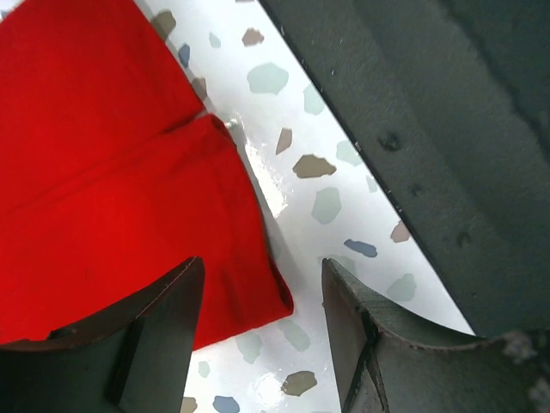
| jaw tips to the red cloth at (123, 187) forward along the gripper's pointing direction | 2.2 in. |
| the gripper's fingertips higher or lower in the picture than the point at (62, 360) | Higher. |
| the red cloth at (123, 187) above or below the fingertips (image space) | Above. |
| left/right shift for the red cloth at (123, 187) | Left 3.2 in. |
